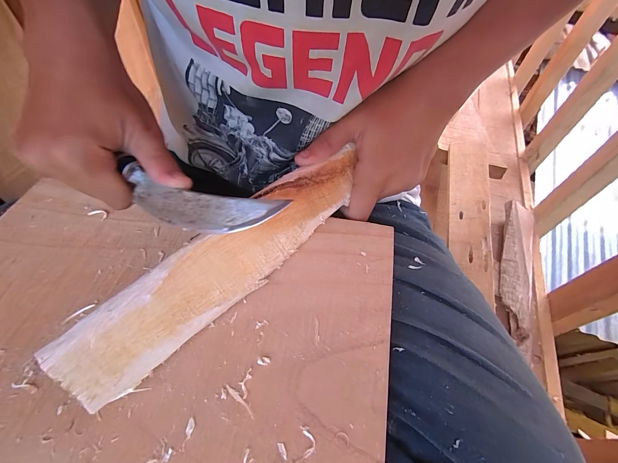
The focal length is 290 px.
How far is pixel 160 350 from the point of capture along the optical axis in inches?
6.55

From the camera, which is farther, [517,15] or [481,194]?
[481,194]

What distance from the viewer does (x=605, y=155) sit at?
45.6 centimetres

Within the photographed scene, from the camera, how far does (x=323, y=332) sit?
0.618 feet

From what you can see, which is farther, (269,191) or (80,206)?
(80,206)

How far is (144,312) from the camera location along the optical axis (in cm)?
16.2

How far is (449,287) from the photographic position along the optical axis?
237 mm

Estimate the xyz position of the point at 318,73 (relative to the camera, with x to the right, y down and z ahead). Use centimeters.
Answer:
(0.7, -11.7, 21.7)

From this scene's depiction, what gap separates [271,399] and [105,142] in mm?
182

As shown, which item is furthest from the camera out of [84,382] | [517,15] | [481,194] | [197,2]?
[481,194]

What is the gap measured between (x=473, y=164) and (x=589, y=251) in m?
1.31

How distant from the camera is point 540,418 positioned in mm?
164

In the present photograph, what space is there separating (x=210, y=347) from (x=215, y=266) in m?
0.05

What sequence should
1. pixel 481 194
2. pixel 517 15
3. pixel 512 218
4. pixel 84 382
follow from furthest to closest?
pixel 512 218
pixel 481 194
pixel 517 15
pixel 84 382

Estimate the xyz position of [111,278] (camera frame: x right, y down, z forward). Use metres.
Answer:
(-0.144, 0.034, 0.214)

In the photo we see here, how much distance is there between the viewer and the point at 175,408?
0.17 m

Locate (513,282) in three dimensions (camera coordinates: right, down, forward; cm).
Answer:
(32.4, 8.0, 46.5)

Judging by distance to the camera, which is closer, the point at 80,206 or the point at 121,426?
the point at 121,426

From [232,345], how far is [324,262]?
8.5cm

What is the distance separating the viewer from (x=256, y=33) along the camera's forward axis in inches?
7.84

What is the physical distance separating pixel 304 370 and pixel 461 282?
0.16 meters

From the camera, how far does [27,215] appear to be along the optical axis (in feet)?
0.82

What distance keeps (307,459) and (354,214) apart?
16.7 centimetres
